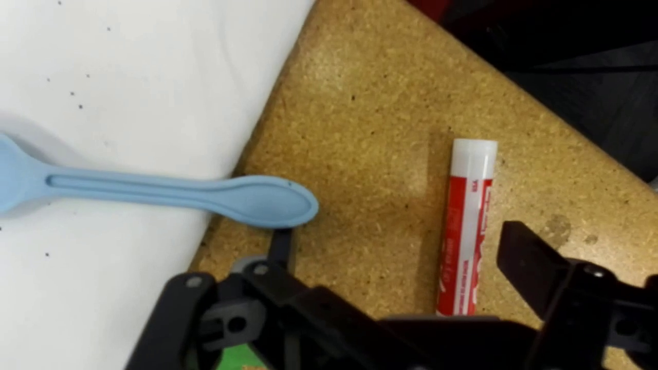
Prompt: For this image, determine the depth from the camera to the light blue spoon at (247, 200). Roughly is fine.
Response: 14 centimetres

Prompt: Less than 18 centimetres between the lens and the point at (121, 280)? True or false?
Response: True

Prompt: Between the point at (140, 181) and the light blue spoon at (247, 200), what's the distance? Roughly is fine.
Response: 4 centimetres

